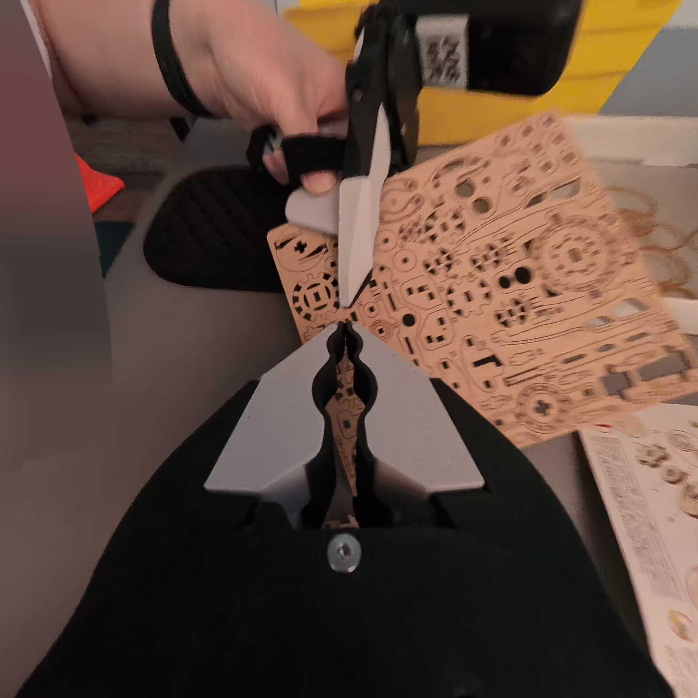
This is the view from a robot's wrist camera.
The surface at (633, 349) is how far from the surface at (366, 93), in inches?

About 7.0 in.

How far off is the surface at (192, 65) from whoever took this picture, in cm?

Looks like 18.8 cm.

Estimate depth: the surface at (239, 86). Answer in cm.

The surface at (239, 86) sits about 16.9 cm away.

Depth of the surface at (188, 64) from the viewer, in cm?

Looks like 18.9 cm.

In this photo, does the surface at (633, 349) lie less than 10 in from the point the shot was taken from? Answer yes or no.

Yes.

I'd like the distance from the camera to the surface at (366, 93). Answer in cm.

It's 14.1 cm away.

